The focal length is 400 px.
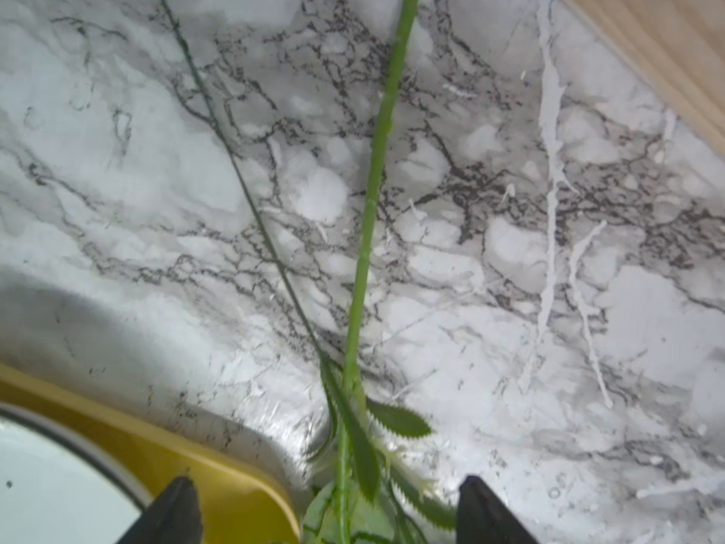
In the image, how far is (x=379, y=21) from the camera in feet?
0.498

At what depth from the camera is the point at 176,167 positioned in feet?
0.507

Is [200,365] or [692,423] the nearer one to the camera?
[200,365]

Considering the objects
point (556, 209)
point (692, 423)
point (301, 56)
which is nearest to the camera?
point (301, 56)

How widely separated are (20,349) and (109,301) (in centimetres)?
4.7

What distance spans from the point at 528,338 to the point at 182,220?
15.6 centimetres

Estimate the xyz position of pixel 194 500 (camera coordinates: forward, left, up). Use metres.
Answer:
(0.087, 0.039, -0.049)

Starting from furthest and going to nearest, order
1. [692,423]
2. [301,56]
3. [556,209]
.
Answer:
[692,423] → [556,209] → [301,56]

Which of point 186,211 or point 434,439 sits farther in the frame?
point 434,439

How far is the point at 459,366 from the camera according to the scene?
0.181 meters

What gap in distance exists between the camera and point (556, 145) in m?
0.167

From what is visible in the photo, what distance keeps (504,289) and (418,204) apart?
0.050 m

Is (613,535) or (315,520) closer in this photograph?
(315,520)

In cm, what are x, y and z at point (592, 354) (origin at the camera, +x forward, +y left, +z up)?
(18.5, -9.9, -3.4)

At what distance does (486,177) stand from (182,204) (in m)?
0.125

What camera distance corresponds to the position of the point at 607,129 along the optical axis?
168mm

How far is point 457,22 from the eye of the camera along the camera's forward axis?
0.508 ft

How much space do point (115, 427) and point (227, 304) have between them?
2.67 inches

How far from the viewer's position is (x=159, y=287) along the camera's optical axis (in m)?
0.162

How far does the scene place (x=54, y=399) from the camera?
0.497 feet

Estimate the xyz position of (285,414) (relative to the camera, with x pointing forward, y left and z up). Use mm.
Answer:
(178, 36, -61)

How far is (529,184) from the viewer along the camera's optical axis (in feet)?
0.555

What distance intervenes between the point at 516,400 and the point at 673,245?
0.288 ft
